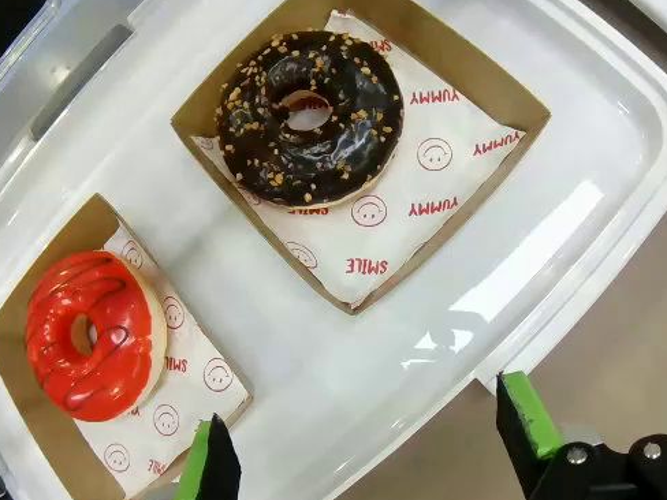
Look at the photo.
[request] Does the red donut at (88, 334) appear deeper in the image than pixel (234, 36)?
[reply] No
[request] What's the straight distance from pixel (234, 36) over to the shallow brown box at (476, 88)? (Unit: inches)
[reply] Roughly 5.9 in.
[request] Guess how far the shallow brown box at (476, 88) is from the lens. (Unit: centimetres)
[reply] Looks like 25.4 cm.
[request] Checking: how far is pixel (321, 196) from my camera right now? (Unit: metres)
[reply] It's 0.238 m away.
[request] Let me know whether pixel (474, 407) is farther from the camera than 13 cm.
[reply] Yes
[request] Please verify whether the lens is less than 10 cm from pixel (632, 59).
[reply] No
